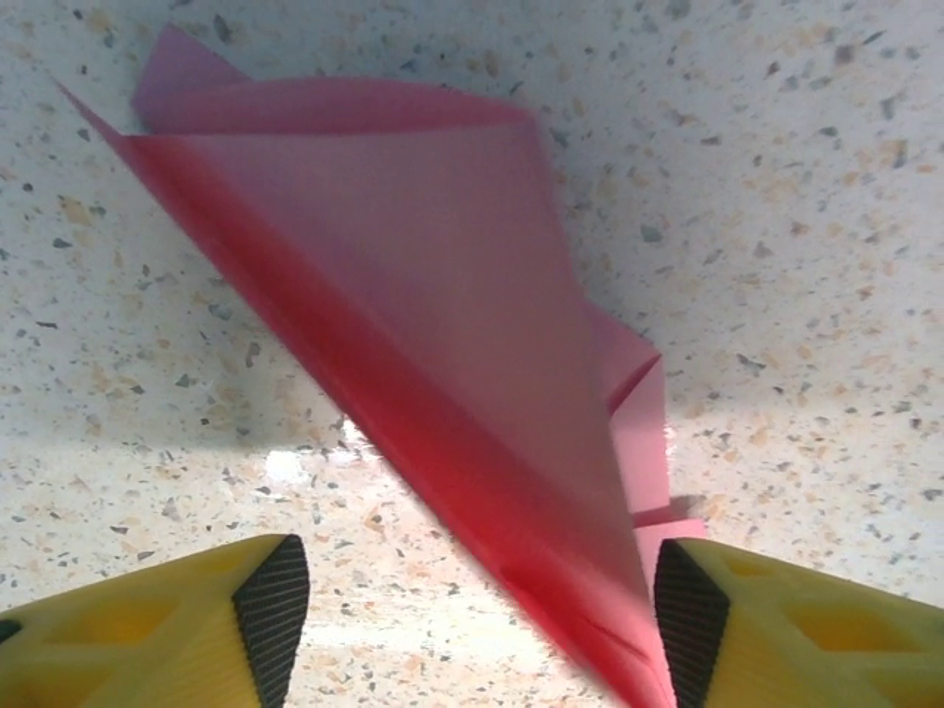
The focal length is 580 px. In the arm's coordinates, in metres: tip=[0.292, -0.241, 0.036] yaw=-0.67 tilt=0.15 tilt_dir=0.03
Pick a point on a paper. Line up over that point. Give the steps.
Paper: pixel (378, 214)
Spot straight below the gripper: (466, 481)
Gap right in the picture ~ -0.015 m
Gap up in the picture ~ 0.052 m
Picture right, in the arm's axes = (cos(yaw), sin(yaw)) = (cos(-0.67), sin(-0.67)) = (0.784, -0.621)
Picture up, in the arm's axes = (-sin(yaw), cos(yaw)) = (0.621, 0.784)
Move = gap right * picture right + gap up * picture up = -0.015 * (0.784, -0.621) + 0.052 * (0.621, 0.784) = (0.021, 0.050) m
Goal = tip + move = (0.292, -0.241) + (0.021, 0.050) = (0.313, -0.191) m
Length of the move = sqrt(0.021**2 + 0.050**2) = 0.054 m
Lined up to begin with (within 0.02 m)? 0.054 >= 0.02, so no
